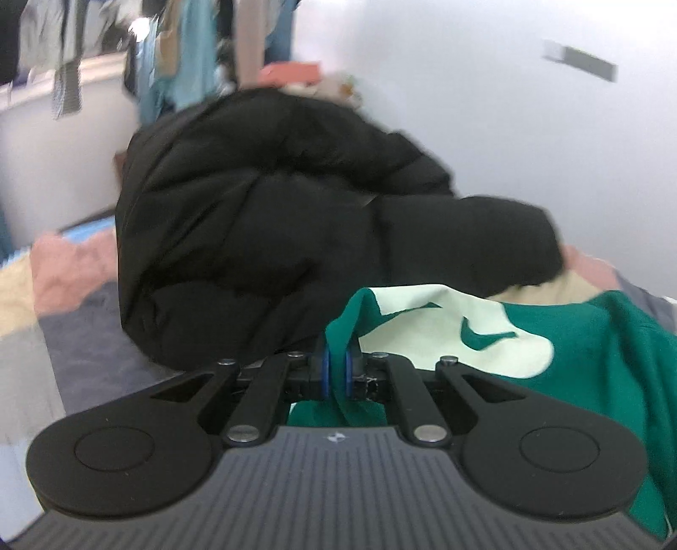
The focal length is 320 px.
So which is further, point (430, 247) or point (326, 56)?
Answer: point (326, 56)
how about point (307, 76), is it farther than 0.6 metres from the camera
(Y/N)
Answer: Y
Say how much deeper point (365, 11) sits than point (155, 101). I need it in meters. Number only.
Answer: 0.18
